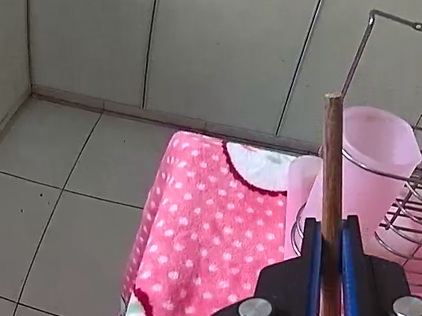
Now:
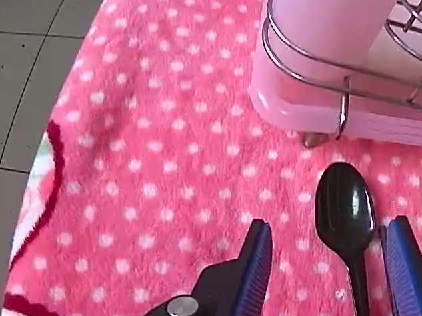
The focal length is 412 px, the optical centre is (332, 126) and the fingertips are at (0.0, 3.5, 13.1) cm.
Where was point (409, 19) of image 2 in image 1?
[392, 221]
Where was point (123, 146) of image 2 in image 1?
[194, 311]
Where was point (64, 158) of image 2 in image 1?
out of view
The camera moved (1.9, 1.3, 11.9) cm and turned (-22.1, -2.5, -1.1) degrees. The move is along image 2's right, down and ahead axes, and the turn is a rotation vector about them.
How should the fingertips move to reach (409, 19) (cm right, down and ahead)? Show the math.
Same point in image 1: (392, 221)
Lens distortion: too large to triangulate
Depth by eye ≈ 25.8 cm
Right of the camera ≈ 5.0 cm
Down from the camera ≈ -6.9 cm
Offset = (right, down, depth) - fingertips = (5.0, -6.9, 25.8) - (0.0, 3.5, 13.1) = (5.0, -10.4, 12.7) cm
Between the fingers? no
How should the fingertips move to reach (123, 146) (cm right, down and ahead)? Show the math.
Same point in image 1: (194, 311)
Lens distortion: significant, but it mostly cancels in the depth
Without the rotation = (194, 311) rotated by (22.1, 2.5, 1.1) degrees = (223, 138)
Shift in x = 223 - 123 = 100 px
Pixels from centre = 223 - 332 = -109 px
Depth = (focal length · move right - pixels from centre · move ahead) / shift = (412 · 1.9 - (-109) · 11.9) / 100 = (782.8 - (-1297.1)) / 100 = 2079.9 / 100 = 20.8 cm
Right of the camera ≈ -11.6 cm
Down from the camera ≈ 1.1 cm
Offset = (right, down, depth) - fingertips = (-11.6, 1.1, 20.8) - (0.0, 3.5, 13.1) = (-11.6, -2.4, 7.7) cm
Between the fingers? no
